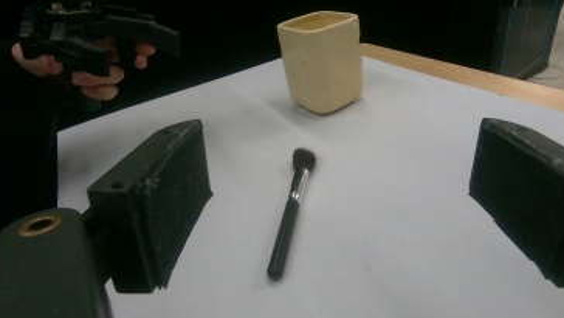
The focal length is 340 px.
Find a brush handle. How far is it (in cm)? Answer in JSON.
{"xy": [285, 233], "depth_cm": 26.0}
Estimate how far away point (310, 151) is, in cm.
34.5
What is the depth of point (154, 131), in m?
0.47
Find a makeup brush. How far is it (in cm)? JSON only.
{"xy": [302, 155], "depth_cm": 34.2}
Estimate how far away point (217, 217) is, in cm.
30.1
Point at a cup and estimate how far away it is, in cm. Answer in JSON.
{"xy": [319, 34], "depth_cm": 38.0}
